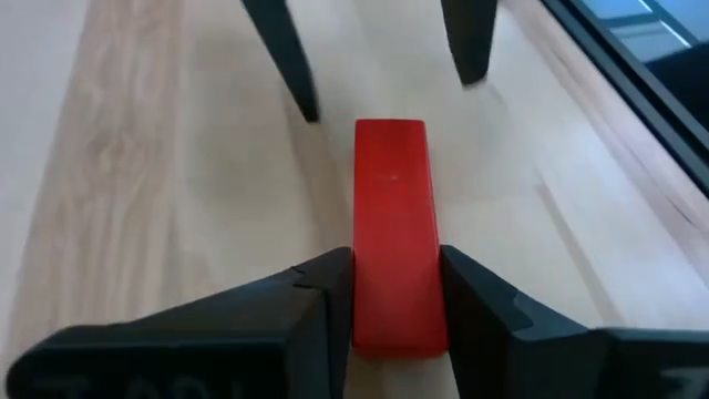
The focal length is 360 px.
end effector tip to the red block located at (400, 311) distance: 1.9 centimeters.
